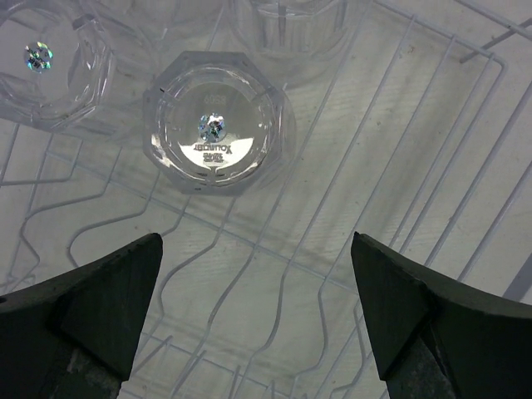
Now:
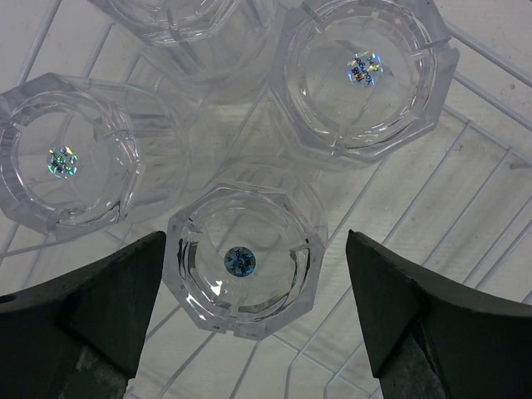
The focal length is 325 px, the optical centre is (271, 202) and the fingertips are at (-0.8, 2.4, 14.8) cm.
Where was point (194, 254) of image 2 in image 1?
[171, 125]
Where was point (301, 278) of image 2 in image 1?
[270, 135]
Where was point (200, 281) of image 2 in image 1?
[179, 151]
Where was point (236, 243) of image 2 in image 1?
[207, 111]
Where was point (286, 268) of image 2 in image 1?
[255, 131]
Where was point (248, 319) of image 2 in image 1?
[226, 182]
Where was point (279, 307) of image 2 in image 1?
[253, 165]
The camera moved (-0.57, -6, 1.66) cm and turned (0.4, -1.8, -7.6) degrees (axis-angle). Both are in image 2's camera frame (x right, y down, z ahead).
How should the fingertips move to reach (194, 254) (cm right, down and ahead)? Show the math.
Match in image 1: (171, 125)
Lens distortion: small
Without the rotation = (171, 125) rotated by (-0.4, 1.8, 7.6) degrees = (193, 116)
Disparity in y = 116 - 254 = -138 px
Pixels from centre = 116 - 202 = -86 px
Depth = (focal length · move down - pixels from centre · move ahead) / disparity = (325 · (-6) - (-86) · 1.66) / (-138) = (-1950 - (-142.76)) / (-138) = -1807.24 / (-138) = 13.1 cm
Right of the camera = (x - centre x) · depth / focal length = (194 - 271) · 13.1 / 325 = -3.1 cm
Down from the camera = (y - centre y) · depth / focal length = (254 - 202) · 13.1 / 325 = 2.1 cm
Offset = (right, down, depth) - fingertips = (-3.1, 2.1, 13.1) - (-0.8, 2.4, 14.8) = (-2.3, -0.3, -1.7) cm
Is that point where the fingertips would close? maybe
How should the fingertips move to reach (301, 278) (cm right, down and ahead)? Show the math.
Match in image 1: (270, 135)
Lens distortion: small
Without the rotation = (270, 135) rotated by (-0.4, 1.8, 7.6) degrees = (289, 138)
Disparity in y = 138 - 278 = -140 px
Pixels from centre = 138 - 202 = -64 px
Depth = (focal length · move down - pixels from centre · move ahead) / disparity = (325 · (-6) - (-64) · 1.66) / (-140) = (-1950 - (-106.24)) / (-140) = -1843.76 / (-140) = 13.2 cm
Right of the camera = (x - centre x) · depth / focal length = (301 - 271) · 13.2 / 325 = 1.2 cm
Down from the camera = (y - centre y) · depth / focal length = (278 - 202) · 13.2 / 325 = 3.1 cm
Offset = (right, down, depth) - fingertips = (1.2, 3.1, 13.2) - (-0.8, 2.4, 14.8) = (2.0, 0.7, -1.6) cm
Is that point where the fingertips would close? maybe
